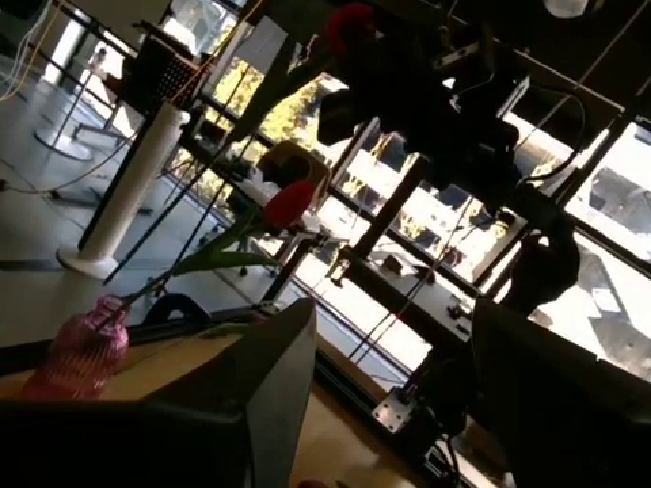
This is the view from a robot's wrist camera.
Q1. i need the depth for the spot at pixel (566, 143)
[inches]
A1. 117 in

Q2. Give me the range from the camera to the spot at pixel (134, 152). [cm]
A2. 218 cm

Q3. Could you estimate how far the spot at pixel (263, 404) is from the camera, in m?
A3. 0.07 m

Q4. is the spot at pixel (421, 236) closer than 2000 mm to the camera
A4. No

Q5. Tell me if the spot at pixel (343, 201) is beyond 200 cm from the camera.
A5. Yes

